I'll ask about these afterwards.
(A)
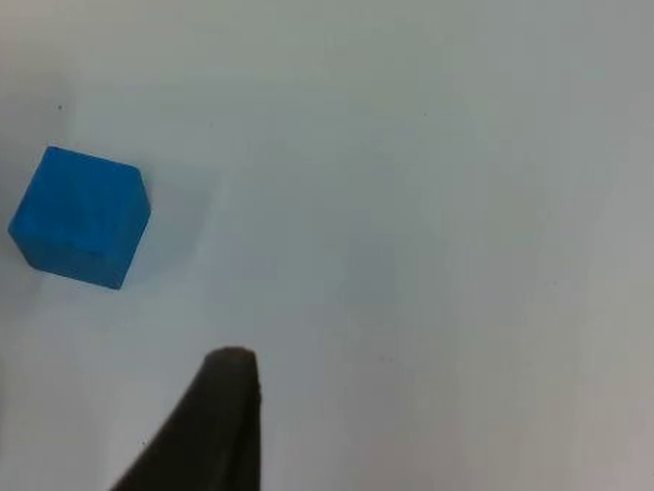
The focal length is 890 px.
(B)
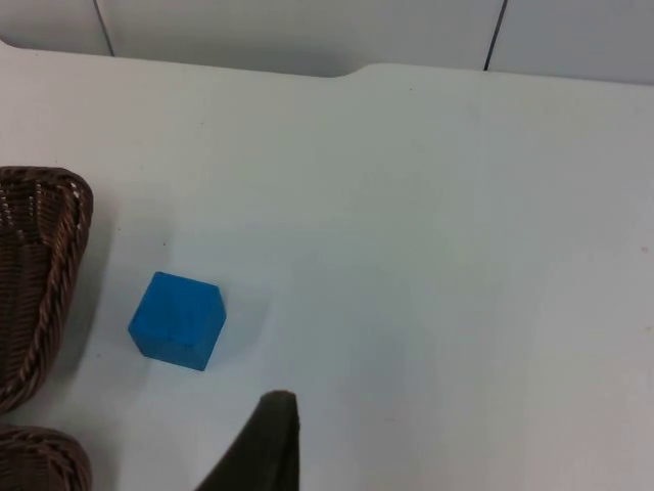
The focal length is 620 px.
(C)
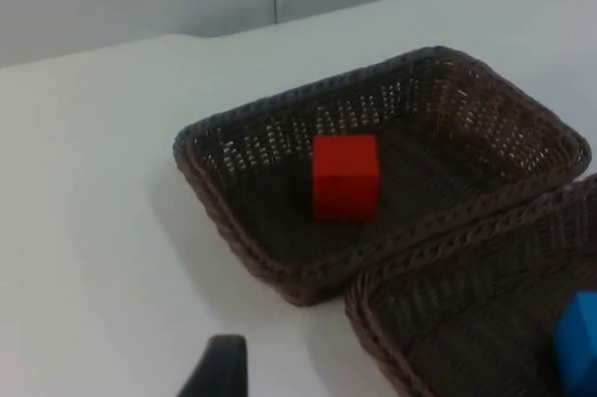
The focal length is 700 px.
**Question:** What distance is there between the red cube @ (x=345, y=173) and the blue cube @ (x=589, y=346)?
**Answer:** 20 cm

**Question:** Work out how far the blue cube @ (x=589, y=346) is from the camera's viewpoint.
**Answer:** 42 cm

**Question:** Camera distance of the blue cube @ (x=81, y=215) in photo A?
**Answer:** 43 cm

